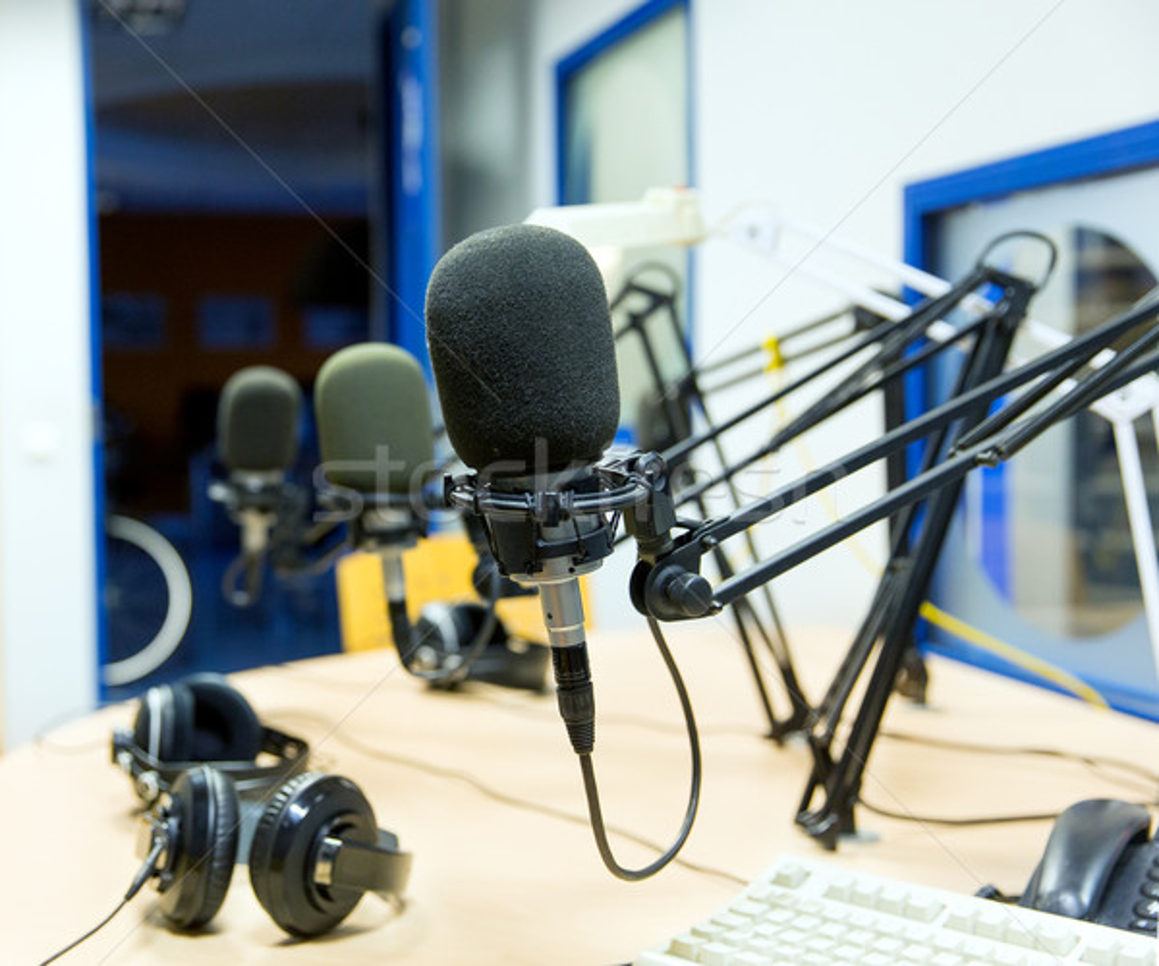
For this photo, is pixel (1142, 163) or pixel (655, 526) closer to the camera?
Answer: pixel (655, 526)
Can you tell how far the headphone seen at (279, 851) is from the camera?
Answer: roughly 101.0 centimetres
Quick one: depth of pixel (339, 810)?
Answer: roughly 104.3 centimetres
